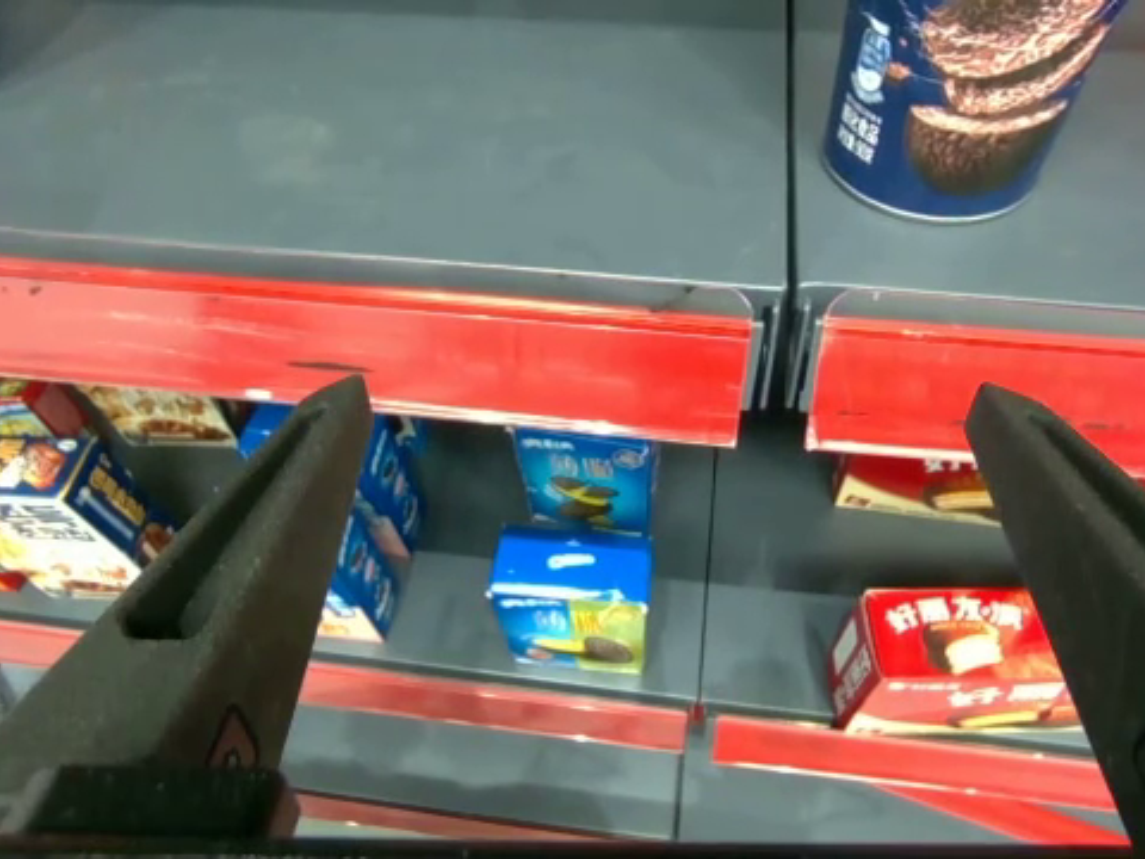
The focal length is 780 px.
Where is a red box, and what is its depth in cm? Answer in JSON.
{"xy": [943, 664], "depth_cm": 44.9}
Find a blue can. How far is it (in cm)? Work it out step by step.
Pixel: (960, 82)
Edges: (831, 110), (1067, 110)
Apparent size = 1067 − 831 = 236 px
True size ≈ 6.1 cm
Distance = focal length × true size ÷ apparent size = 780 × 6.1 ÷ 236 = 20.2 cm
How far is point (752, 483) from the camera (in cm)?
63.1
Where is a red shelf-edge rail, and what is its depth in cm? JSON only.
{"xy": [571, 366], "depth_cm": 23.7}
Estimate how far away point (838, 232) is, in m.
0.230
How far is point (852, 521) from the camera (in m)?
0.610
